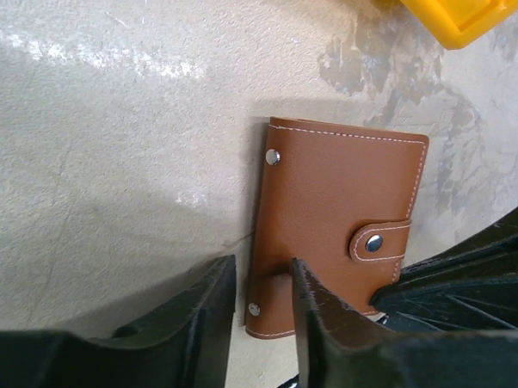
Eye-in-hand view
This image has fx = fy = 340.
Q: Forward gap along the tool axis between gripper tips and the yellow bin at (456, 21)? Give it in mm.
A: 96 mm
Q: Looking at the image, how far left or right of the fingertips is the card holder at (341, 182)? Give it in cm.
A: right by 3.5 cm
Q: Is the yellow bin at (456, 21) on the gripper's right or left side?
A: right
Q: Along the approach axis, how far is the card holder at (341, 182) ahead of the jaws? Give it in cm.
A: 2.6 cm
